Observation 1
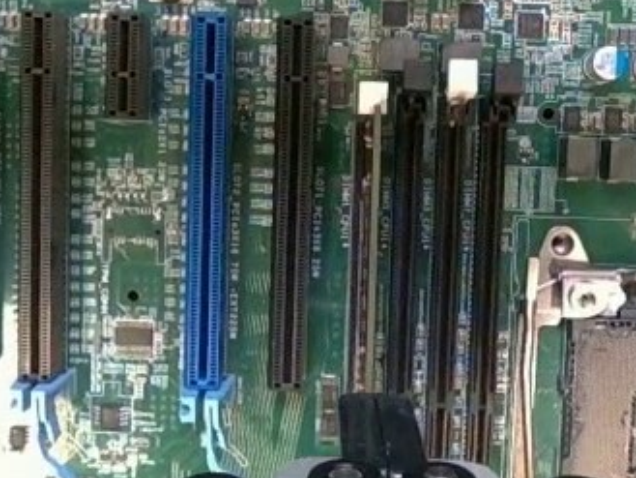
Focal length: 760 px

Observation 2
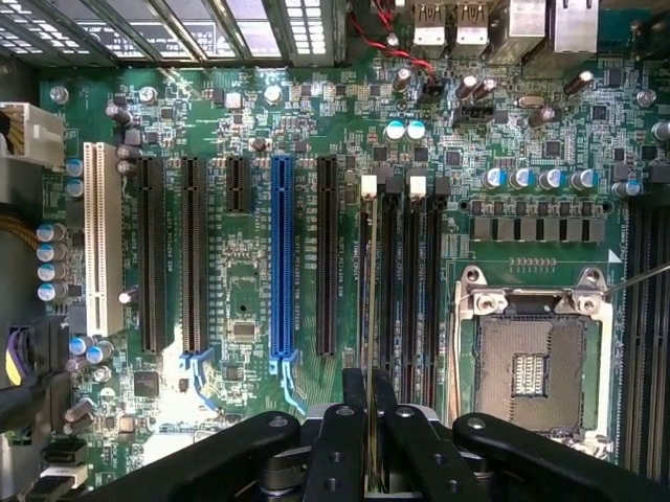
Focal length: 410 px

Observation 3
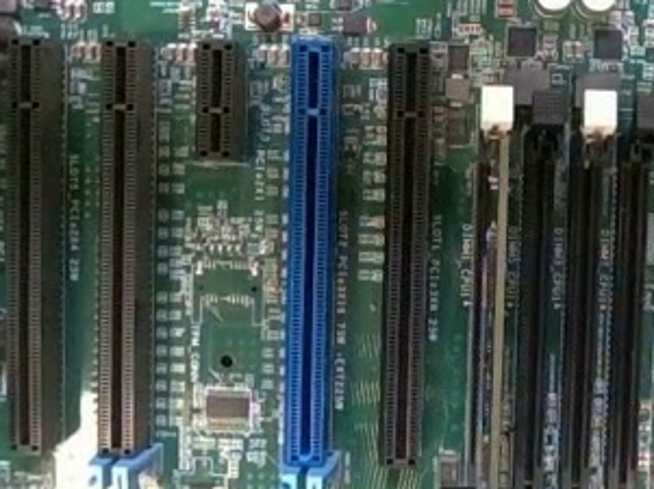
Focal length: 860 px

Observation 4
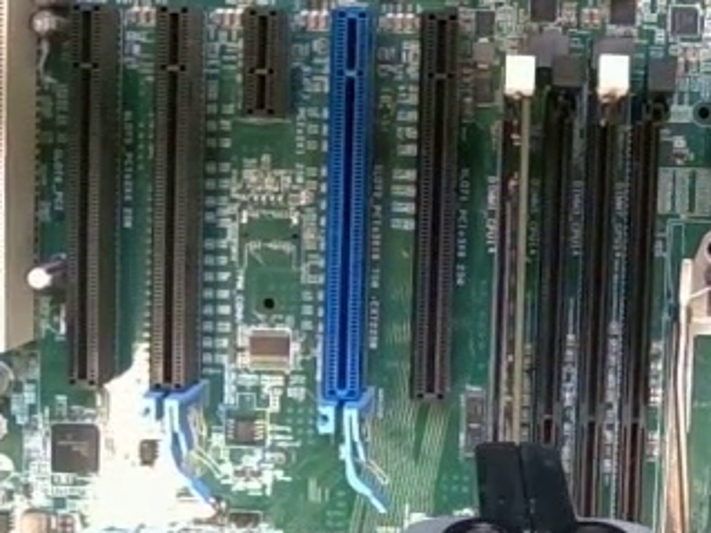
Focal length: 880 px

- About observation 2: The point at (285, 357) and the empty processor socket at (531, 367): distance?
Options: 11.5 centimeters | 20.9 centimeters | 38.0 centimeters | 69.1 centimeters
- 11.5 centimeters
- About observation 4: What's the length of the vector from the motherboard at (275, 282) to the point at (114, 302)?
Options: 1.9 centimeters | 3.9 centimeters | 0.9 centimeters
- 3.9 centimeters
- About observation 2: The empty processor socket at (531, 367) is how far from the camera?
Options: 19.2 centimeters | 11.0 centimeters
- 19.2 centimeters
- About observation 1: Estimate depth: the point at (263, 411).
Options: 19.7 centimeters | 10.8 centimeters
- 19.7 centimeters
